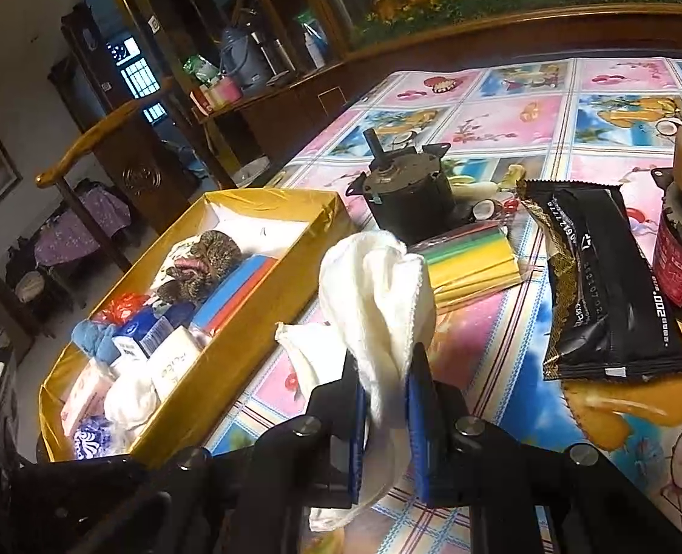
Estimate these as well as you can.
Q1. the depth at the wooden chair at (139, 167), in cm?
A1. 85.1 cm

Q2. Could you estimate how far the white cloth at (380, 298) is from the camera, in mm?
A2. 111 mm

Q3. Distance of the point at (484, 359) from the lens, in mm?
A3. 179 mm

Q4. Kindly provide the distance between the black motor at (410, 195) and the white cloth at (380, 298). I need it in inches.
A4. 5.2 in

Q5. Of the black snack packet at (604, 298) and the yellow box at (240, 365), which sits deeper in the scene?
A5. The yellow box

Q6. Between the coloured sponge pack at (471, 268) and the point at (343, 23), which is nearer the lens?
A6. The coloured sponge pack at (471, 268)

